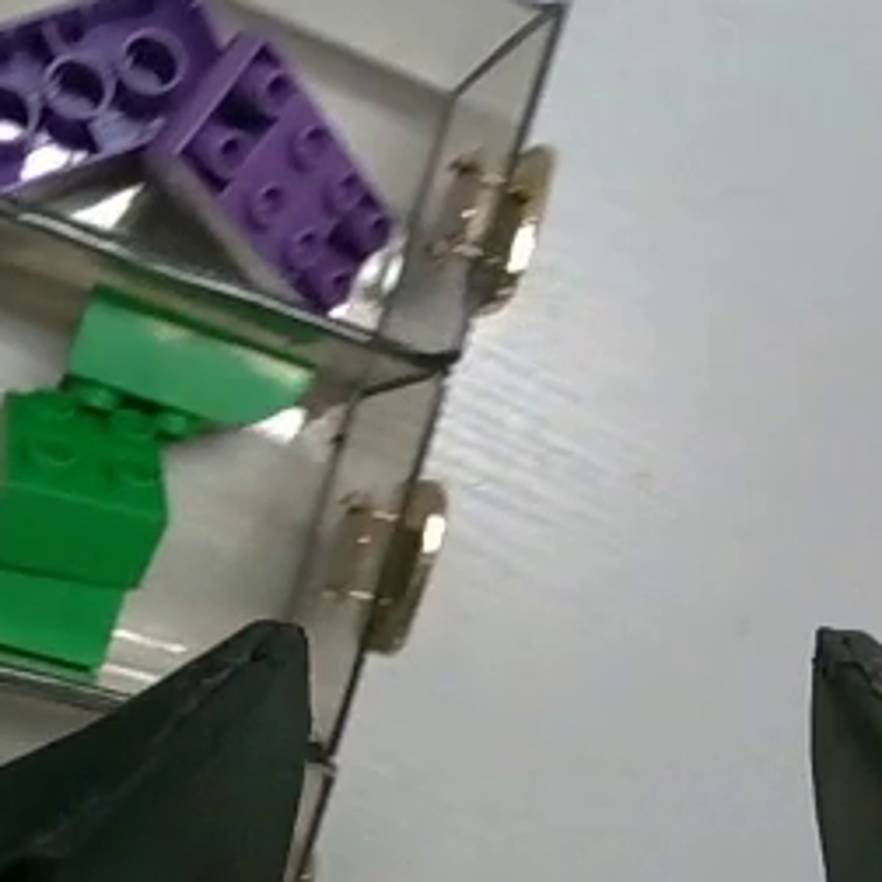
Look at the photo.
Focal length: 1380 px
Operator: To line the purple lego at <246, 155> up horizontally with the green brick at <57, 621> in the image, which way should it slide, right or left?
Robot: left
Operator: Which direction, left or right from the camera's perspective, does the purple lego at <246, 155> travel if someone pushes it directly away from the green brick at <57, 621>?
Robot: right
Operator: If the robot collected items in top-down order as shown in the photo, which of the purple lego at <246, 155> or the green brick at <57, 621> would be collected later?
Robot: the green brick
